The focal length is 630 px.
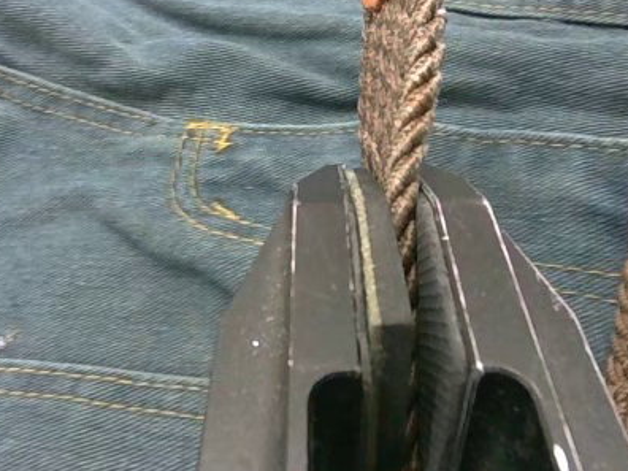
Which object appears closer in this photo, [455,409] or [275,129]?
[455,409]

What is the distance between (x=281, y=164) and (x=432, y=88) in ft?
0.35

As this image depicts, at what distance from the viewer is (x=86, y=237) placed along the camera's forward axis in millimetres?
193

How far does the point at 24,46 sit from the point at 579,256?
0.20 metres

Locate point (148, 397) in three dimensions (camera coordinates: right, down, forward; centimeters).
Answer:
(-4.1, 4.0, 16.1)

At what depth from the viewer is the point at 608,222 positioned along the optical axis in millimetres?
146

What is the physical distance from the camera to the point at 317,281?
6.6 centimetres

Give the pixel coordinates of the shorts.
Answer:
(65,119)

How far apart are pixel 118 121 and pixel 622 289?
6.34 inches

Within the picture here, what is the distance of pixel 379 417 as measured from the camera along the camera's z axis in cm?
6.7

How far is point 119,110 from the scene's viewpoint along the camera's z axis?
0.696ft

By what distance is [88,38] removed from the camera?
0.22 meters

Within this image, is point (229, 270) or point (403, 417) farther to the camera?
point (229, 270)

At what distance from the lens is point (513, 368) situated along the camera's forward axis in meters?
0.06

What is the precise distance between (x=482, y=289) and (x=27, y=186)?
0.595 ft

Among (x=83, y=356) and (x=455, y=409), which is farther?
(x=83, y=356)

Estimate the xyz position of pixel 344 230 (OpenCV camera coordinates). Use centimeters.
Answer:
(0.3, -0.1, 7.2)

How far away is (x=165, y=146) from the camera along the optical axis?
20.0cm
